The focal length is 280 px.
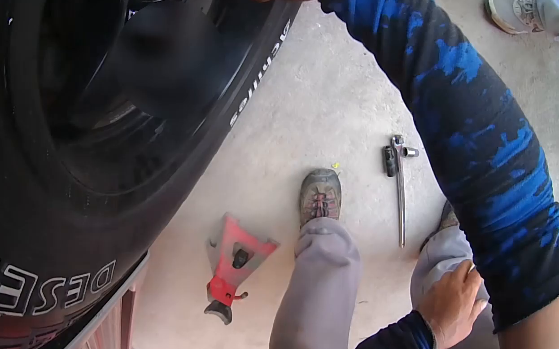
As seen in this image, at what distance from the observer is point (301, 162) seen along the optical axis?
27.40 inches

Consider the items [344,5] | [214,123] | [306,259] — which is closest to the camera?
[344,5]

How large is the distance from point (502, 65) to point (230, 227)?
881 millimetres

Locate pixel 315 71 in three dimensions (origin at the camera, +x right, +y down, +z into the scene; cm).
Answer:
(8.3, -23.4, 59.1)

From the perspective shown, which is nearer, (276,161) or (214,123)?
(214,123)

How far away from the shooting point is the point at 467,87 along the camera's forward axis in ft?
0.466

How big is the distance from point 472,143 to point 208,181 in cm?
70.7

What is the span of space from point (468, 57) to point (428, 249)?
24.55 inches

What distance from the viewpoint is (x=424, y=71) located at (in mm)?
159

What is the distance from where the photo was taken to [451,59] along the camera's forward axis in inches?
5.68

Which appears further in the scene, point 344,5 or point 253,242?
point 253,242

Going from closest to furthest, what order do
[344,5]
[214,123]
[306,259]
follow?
[344,5]
[214,123]
[306,259]

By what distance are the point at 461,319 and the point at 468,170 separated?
211 mm

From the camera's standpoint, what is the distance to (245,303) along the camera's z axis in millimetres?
1025

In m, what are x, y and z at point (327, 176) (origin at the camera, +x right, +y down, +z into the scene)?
(0.116, 0.005, 0.656)

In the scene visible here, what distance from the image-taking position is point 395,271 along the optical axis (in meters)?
0.788

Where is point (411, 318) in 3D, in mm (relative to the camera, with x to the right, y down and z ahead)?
(168, 174, 281)

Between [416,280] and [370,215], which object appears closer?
[416,280]

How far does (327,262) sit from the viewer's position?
1.874 feet

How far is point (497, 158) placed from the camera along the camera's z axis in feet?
0.465

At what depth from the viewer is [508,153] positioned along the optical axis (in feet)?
0.446

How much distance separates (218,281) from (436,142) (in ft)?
2.111

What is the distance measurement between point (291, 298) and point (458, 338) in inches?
13.35
